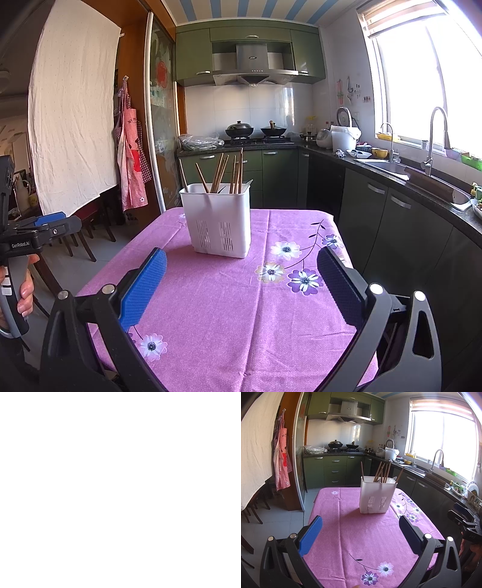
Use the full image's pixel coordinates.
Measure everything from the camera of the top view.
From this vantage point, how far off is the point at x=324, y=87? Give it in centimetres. 180.7
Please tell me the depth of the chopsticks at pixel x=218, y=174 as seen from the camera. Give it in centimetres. 40.5
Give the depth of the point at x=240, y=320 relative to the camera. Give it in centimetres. 25.9
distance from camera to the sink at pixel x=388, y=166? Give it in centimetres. 95.2
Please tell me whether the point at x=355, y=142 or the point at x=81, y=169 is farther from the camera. point at x=355, y=142
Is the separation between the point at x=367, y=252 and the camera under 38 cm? no
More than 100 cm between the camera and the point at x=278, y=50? yes
